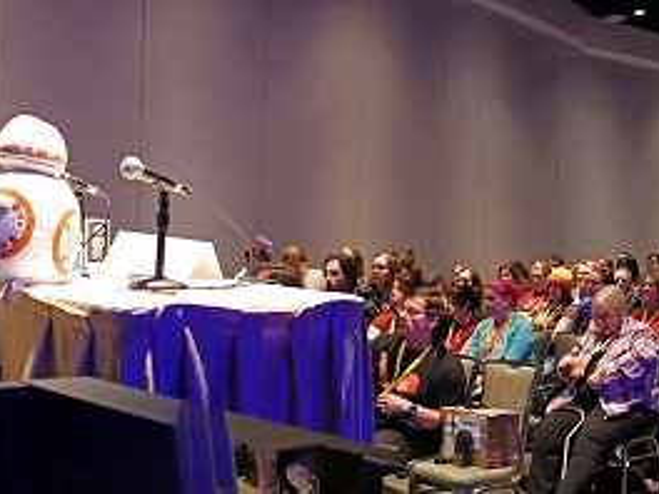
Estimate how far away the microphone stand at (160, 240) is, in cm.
265.4
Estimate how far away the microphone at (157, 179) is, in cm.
282.2
